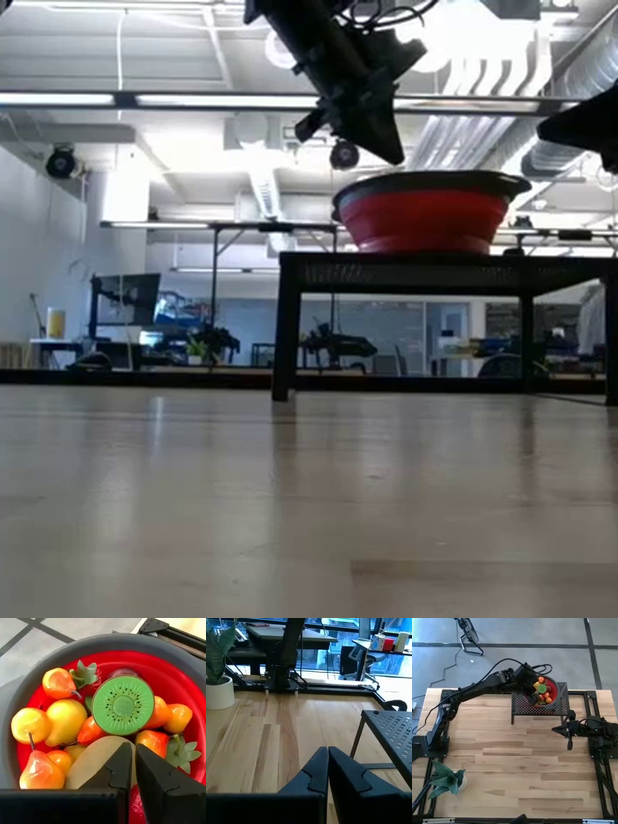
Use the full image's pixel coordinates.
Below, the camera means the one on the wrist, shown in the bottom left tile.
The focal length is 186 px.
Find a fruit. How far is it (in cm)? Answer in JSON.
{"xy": [103, 727], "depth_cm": 15.1}
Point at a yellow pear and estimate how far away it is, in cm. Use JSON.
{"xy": [64, 721], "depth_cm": 17.1}
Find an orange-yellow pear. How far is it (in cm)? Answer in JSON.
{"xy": [39, 772], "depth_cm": 12.8}
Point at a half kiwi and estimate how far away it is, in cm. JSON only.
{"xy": [122, 705], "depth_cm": 14.8}
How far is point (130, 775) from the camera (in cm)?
7.2
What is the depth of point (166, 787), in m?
0.060
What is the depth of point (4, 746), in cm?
14.8
